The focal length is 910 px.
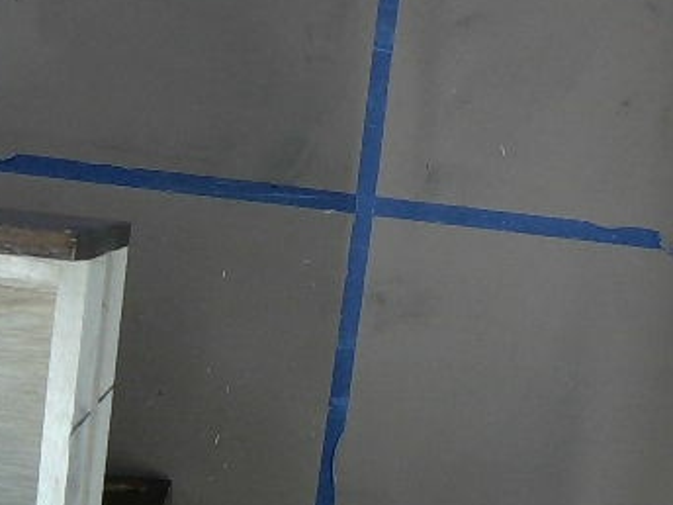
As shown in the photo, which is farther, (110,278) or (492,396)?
(492,396)

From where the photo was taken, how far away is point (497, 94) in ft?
1.458

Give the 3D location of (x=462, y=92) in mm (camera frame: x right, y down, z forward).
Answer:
(62, -78, 444)

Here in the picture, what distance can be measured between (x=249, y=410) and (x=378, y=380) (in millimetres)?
68

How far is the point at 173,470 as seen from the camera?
47.2 centimetres

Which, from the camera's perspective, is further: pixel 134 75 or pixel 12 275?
pixel 134 75

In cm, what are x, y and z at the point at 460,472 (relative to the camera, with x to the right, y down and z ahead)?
(6.5, 11.5, 47.5)

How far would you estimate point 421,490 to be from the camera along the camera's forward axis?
0.476m

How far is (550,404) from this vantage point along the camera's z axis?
18.50 inches

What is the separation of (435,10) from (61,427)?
26.4 centimetres

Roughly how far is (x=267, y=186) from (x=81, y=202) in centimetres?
9.1

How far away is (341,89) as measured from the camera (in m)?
0.443

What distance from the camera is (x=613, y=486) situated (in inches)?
18.80

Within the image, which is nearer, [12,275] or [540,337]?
[12,275]

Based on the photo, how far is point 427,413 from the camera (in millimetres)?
470

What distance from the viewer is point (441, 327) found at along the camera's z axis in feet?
1.518

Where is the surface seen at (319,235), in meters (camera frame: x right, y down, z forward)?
(-0.008, -0.008, 0.454)

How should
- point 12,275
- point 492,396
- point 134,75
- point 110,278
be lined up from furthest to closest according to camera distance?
point 492,396 → point 134,75 → point 110,278 → point 12,275

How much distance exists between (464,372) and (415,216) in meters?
0.085

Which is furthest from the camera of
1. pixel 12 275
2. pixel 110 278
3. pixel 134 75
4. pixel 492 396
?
pixel 492 396

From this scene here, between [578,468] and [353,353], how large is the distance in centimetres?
13.4

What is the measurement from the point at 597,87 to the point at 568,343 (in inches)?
5.14

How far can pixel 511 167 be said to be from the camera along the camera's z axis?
45.0 cm
